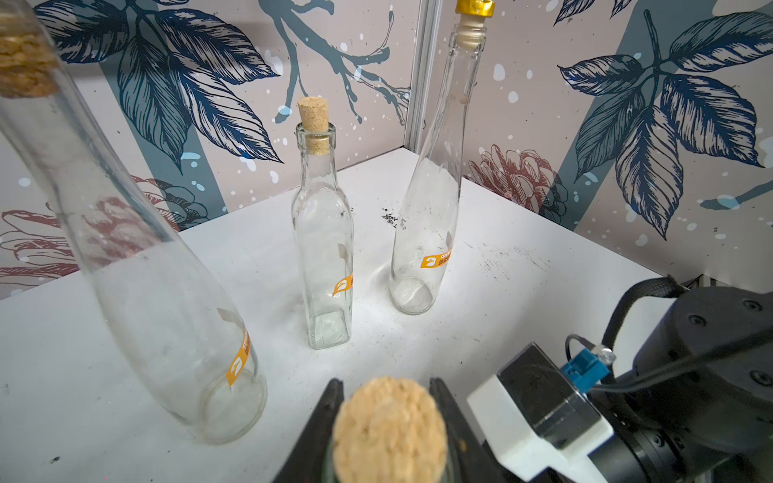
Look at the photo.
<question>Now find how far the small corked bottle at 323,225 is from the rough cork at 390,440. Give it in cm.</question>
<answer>18.6 centimeters</answer>
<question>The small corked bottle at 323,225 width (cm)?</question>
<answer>5.1 centimeters</answer>
